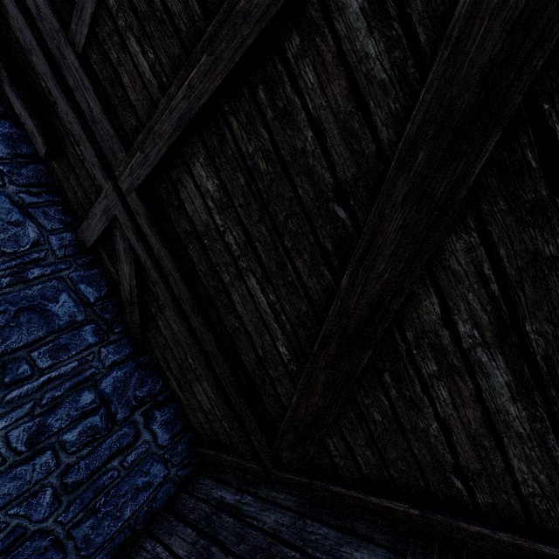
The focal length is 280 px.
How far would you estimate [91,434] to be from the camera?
2865 mm

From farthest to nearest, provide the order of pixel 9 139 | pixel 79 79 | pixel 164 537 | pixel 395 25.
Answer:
pixel 9 139 → pixel 164 537 → pixel 79 79 → pixel 395 25

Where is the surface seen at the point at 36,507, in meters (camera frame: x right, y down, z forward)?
(-2.15, 2.01, 2.47)

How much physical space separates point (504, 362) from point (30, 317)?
3.76 m

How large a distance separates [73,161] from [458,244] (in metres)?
3.32

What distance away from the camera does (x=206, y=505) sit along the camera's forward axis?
113 inches

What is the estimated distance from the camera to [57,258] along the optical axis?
304 centimetres

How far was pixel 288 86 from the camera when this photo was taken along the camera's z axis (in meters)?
1.30

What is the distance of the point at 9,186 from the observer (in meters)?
2.90

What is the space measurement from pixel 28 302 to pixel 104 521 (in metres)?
2.30

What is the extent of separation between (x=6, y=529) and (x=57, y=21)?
3.97 meters

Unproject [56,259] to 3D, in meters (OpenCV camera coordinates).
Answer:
(-2.42, -0.21, 3.03)

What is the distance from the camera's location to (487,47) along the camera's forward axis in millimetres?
848

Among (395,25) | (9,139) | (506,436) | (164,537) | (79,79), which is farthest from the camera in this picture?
(9,139)

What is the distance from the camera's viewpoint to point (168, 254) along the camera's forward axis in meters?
2.23

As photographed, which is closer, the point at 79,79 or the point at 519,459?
the point at 519,459

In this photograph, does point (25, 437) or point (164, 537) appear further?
point (164, 537)

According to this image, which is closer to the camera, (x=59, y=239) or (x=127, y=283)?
(x=127, y=283)

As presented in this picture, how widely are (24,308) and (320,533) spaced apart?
331 cm

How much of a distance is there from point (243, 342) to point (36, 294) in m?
2.29

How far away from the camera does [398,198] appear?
1140 millimetres

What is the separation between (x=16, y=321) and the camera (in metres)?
2.68

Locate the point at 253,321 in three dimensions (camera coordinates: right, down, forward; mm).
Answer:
(-190, 312, 2057)
